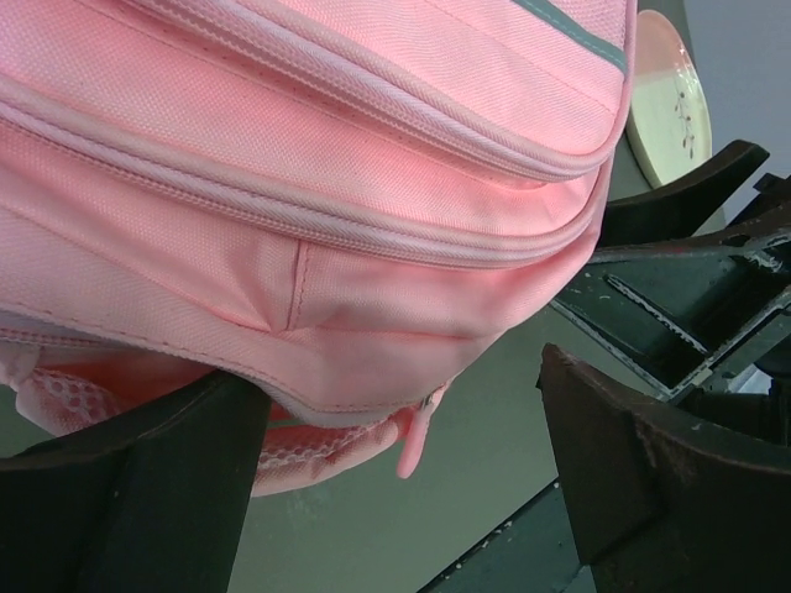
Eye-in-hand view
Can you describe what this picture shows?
A pink fabric bag with zips is seen close up between dark gripper fingers, above a grey-green surface, with a pale plate-like item at the upper right.
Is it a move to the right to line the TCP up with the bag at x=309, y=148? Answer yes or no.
No
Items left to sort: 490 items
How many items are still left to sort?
490 items
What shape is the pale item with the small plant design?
Rounded, like an oval
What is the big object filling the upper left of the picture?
A pink zipped bag
